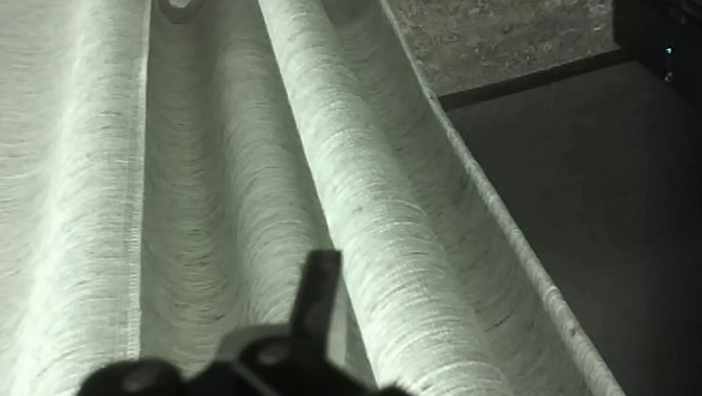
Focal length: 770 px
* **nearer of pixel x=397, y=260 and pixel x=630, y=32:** Pixel x=397, y=260
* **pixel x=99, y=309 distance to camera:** 0.441m
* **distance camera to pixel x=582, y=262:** 1.891m
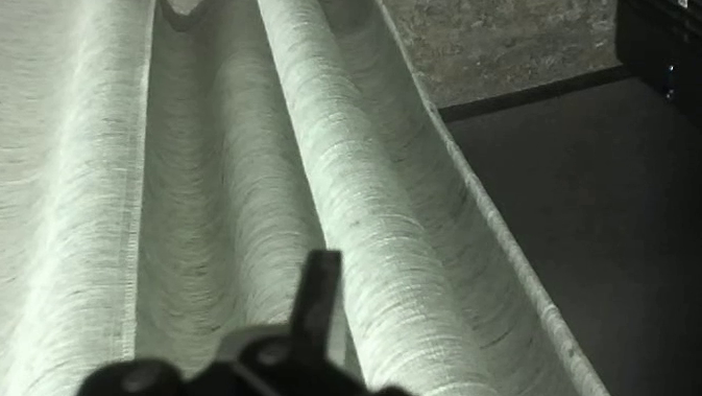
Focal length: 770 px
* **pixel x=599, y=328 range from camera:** 1.990m
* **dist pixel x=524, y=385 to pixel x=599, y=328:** 1.722m
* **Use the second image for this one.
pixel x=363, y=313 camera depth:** 0.394m
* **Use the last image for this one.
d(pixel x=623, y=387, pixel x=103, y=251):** 1.957m
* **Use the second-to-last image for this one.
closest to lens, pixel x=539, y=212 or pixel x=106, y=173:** Pixel x=106, y=173
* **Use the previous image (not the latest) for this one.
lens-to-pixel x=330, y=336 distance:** 0.133m
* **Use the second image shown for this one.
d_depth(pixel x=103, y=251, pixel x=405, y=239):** 0.067m
